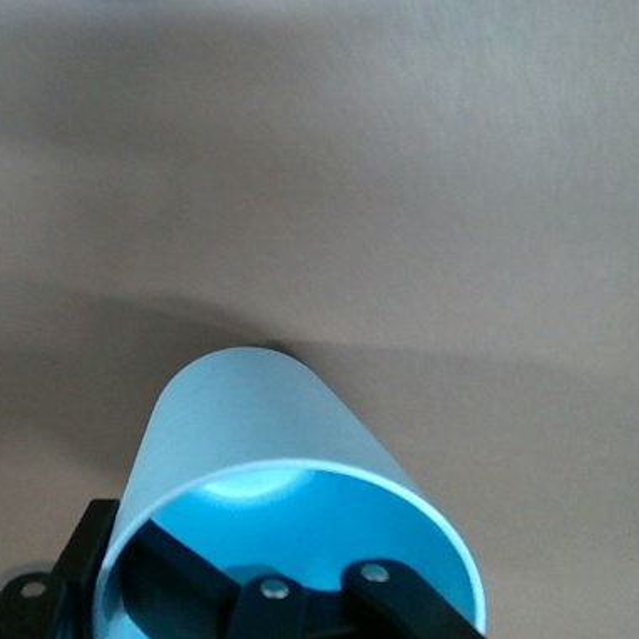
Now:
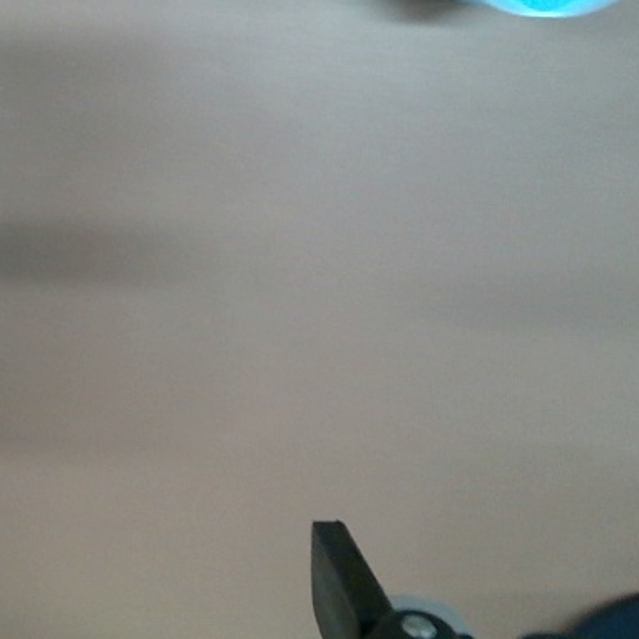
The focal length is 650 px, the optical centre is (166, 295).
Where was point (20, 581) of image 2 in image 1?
out of view
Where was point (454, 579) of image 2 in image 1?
out of view
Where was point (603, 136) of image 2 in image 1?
[399, 245]
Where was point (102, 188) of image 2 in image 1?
out of view
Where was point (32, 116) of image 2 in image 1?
out of view
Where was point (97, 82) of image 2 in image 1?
out of view
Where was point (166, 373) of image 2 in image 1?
out of view
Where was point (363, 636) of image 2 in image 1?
on the gripper
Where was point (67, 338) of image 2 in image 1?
out of view
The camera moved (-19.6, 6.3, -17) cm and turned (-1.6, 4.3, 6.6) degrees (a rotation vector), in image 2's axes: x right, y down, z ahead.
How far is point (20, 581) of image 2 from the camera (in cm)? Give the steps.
In image 1: out of view, so can't triangulate
Estimated depth ≈ 50.4 cm
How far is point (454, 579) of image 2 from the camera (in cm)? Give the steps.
In image 1: out of view, so can't triangulate
Estimated depth ≈ 49.0 cm
